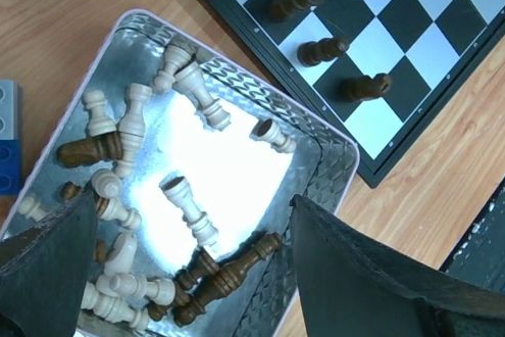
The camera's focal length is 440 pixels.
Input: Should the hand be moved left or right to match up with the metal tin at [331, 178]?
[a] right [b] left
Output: [a] right
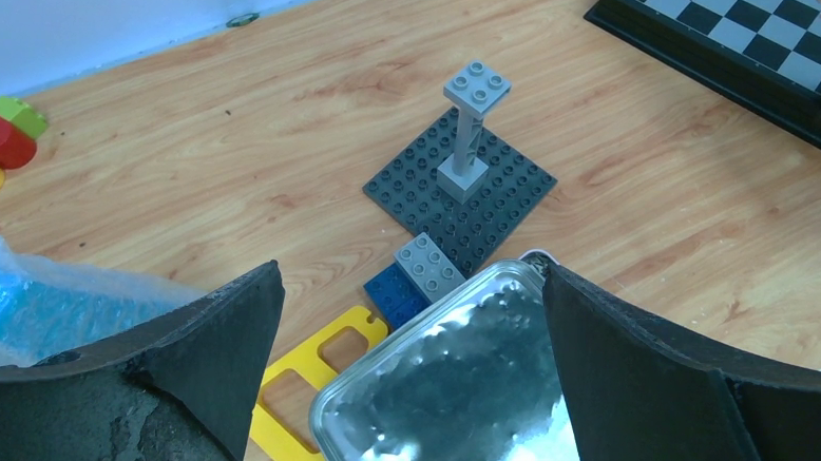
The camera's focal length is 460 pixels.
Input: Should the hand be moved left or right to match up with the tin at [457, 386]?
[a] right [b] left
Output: [a] right
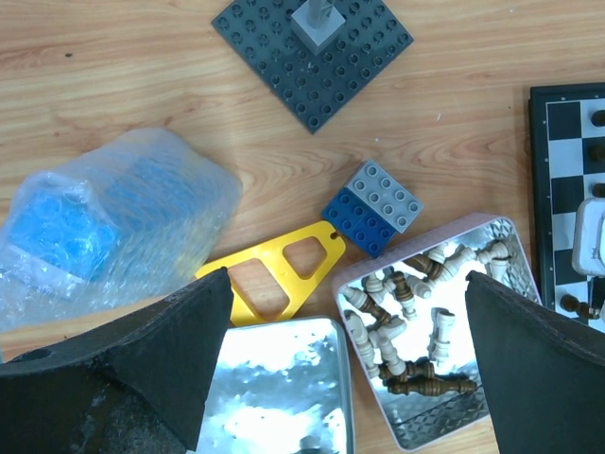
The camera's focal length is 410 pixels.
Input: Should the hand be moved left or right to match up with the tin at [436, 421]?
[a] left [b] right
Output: [b] right
